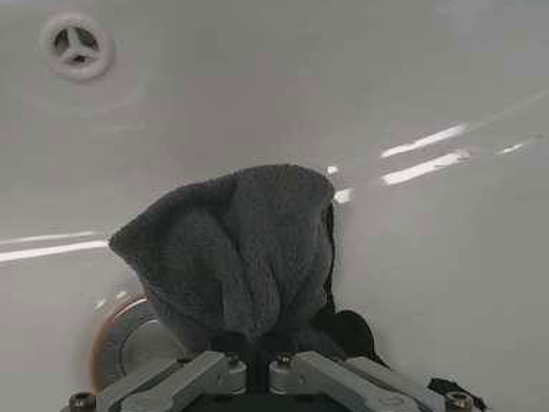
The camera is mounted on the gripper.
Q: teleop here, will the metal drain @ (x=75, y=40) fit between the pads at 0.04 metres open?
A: Yes
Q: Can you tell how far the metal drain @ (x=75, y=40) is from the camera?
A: Around 0.218 metres
